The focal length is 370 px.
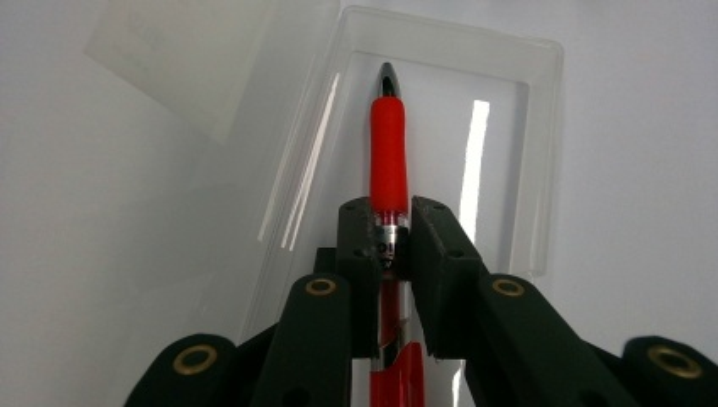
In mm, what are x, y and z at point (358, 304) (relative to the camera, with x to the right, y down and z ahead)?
(0, 21, 75)

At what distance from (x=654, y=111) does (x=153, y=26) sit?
192 millimetres

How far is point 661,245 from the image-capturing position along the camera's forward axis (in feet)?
0.386

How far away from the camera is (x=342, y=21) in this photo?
0.143 metres

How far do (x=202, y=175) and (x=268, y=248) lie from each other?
3.6 cm

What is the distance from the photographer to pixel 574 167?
125 millimetres

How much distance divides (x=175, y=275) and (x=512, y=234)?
0.362 ft

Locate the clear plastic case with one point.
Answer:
(544, 153)

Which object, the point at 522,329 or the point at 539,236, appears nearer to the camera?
the point at 522,329

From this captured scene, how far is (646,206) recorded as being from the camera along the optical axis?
0.121 meters

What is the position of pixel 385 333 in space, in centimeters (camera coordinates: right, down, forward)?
(0.6, 3.1, 8.8)

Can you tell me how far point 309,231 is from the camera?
12.1cm

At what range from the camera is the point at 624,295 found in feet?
0.373

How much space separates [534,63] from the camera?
0.447ft

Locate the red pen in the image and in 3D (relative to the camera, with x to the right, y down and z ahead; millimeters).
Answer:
(386, 153), at (7, -13, 97)

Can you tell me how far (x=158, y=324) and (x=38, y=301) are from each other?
0.134 ft

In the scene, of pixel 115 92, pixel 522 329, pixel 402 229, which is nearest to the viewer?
pixel 522 329

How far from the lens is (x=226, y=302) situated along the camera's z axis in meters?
0.116
